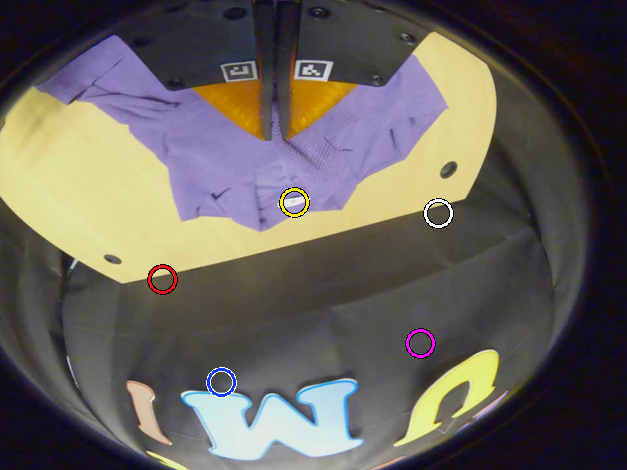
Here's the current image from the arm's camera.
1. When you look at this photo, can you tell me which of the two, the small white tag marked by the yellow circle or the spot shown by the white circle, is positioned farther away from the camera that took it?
the spot shown by the white circle
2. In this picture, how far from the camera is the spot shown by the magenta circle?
37.8 cm
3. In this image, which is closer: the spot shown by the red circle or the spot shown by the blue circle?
the spot shown by the blue circle
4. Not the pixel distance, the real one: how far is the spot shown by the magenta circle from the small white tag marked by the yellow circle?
45.6 cm
